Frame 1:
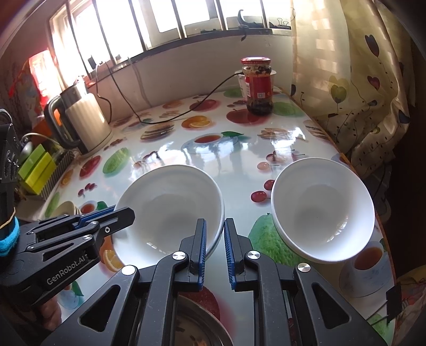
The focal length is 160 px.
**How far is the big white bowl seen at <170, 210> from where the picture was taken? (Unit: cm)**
The distance between the lens and the big white bowl seen at <170, 210> is 17.1 cm.

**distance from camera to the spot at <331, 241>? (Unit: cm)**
Along the camera's viewing axis, the spot at <331, 241> is 12.6 cm out.

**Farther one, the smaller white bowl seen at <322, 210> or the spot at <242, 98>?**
In this photo, of the smaller white bowl seen at <322, 210> and the spot at <242, 98>, the more distant one is the spot at <242, 98>.

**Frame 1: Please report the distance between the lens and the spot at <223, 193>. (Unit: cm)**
The depth of the spot at <223, 193> is 22.5 cm.

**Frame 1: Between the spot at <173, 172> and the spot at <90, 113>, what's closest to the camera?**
Of the spot at <173, 172> and the spot at <90, 113>, the shallower in depth is the spot at <173, 172>.

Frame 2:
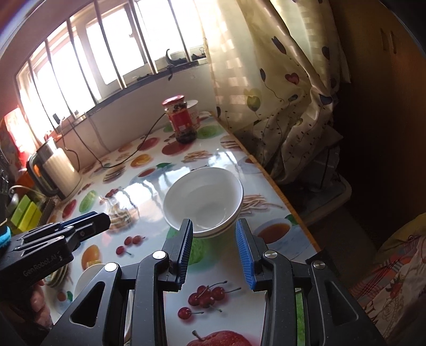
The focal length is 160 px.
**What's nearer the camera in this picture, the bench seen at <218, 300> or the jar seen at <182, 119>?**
The bench seen at <218, 300> and the jar seen at <182, 119> differ in depth, and the closer of them is the bench.

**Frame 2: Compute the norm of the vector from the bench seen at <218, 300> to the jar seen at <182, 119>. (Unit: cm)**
The real-world distance between the bench seen at <218, 300> and the jar seen at <182, 119> is approximately 41.7 cm.

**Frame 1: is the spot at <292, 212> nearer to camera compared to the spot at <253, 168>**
yep

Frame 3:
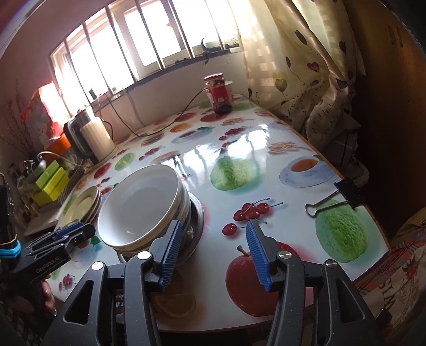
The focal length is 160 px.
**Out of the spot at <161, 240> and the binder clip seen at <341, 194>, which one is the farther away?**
Ranking the spot at <161, 240> and the binder clip seen at <341, 194> by depth, the farther comes out as the binder clip seen at <341, 194>.

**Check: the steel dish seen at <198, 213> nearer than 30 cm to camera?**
yep

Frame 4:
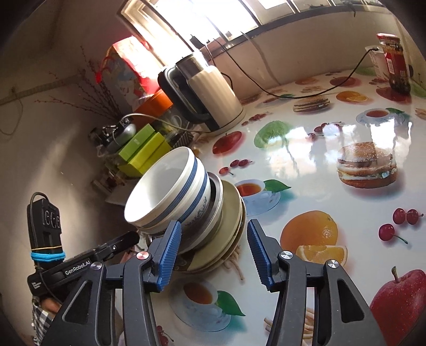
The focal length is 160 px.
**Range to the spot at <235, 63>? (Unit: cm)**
By my estimate, the spot at <235, 63> is 47.4 cm from the camera.

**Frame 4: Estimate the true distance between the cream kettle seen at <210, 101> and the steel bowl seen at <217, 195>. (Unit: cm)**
The vector from the cream kettle seen at <210, 101> to the steel bowl seen at <217, 195> has a length of 30.7 cm.

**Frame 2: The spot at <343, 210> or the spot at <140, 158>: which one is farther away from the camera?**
Of the spot at <343, 210> and the spot at <140, 158>, the one with the larger depth is the spot at <343, 210>.

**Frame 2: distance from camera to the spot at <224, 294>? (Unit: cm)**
The spot at <224, 294> sits 16.5 cm from the camera.

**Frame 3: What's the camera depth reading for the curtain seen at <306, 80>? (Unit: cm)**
The z-distance from the camera to the curtain seen at <306, 80> is 43.7 cm.

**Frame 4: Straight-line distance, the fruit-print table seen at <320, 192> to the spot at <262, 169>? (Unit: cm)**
The vector from the fruit-print table seen at <320, 192> to the spot at <262, 169> has a length of 10.6 cm.

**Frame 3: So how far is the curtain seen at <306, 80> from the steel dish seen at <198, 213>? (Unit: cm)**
The curtain seen at <306, 80> and the steel dish seen at <198, 213> sit about 59.3 cm from each other.

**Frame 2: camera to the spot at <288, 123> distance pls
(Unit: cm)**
By my estimate, the spot at <288, 123> is 46.4 cm from the camera.

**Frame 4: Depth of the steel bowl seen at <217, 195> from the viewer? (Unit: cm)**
The steel bowl seen at <217, 195> sits 17.9 cm from the camera.

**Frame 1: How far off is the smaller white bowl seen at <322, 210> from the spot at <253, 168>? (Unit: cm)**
A string stretched from the spot at <253, 168> to the smaller white bowl seen at <322, 210> would measure 12.2 cm.

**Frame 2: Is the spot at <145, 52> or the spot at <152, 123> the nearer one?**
Comparing how far the spot at <145, 52> and the spot at <152, 123> are from the camera, the nearer is the spot at <145, 52>.

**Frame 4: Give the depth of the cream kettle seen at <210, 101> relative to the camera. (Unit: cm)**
From where the picture was taken, the cream kettle seen at <210, 101> is about 38.9 cm away.

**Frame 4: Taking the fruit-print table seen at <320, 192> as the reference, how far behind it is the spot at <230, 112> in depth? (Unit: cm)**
Along the depth axis, the spot at <230, 112> lies beyond the fruit-print table seen at <320, 192> by 24.8 cm.

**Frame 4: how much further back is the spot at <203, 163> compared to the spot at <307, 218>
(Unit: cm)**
The spot at <203, 163> sits deeper in the scene than the spot at <307, 218>, by 23.2 cm.

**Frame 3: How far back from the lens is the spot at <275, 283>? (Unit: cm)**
The z-distance from the camera to the spot at <275, 283> is 6.0 cm.

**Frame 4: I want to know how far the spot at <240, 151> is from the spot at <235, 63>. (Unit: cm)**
distance from the spot at <240, 151> to the spot at <235, 63> is roughly 39.1 cm

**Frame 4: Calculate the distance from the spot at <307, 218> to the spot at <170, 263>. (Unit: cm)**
Measured in 3D, the distance from the spot at <307, 218> to the spot at <170, 263> is 15.2 cm.

